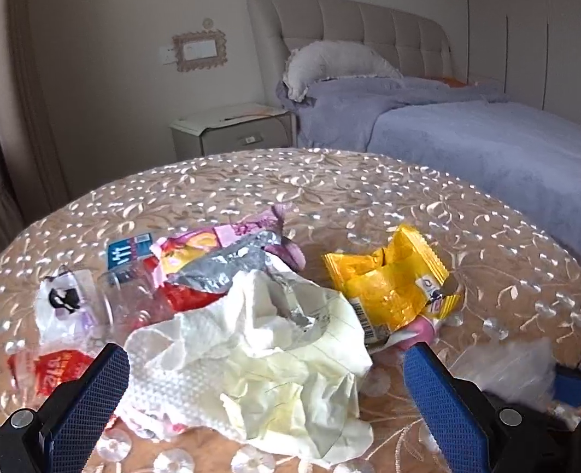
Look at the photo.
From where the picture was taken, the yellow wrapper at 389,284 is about 200 millimetres away.
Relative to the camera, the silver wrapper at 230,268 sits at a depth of 216 millimetres.
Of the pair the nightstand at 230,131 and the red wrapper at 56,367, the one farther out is the nightstand.
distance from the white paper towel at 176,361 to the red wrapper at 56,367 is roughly 69 millimetres
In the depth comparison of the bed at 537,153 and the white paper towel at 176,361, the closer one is the white paper towel.
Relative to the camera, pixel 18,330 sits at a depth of 233 millimetres.
